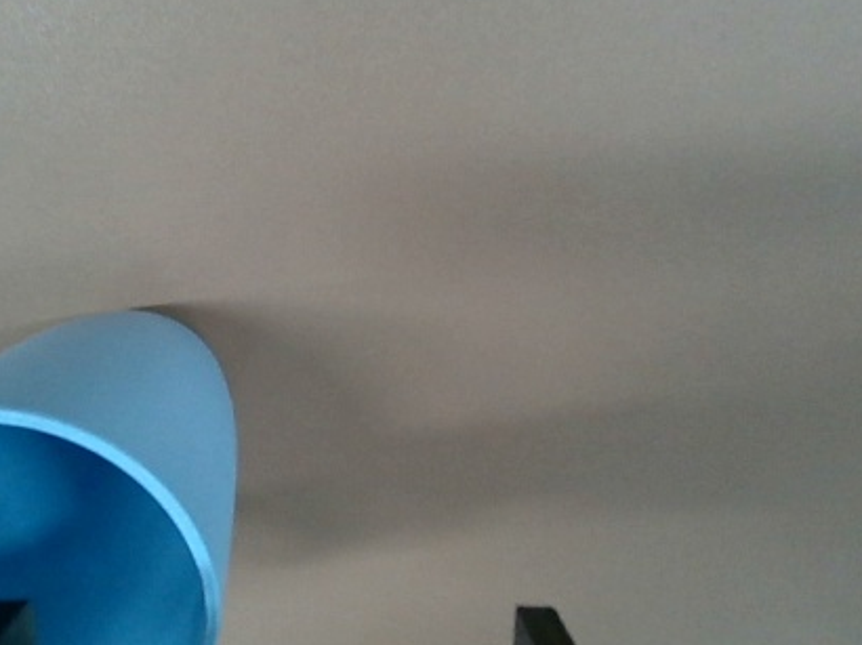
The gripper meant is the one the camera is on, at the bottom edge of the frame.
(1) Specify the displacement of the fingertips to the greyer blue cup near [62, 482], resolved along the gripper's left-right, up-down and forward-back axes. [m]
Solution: 0.067 metres left, 0.008 metres up, 0.070 metres forward
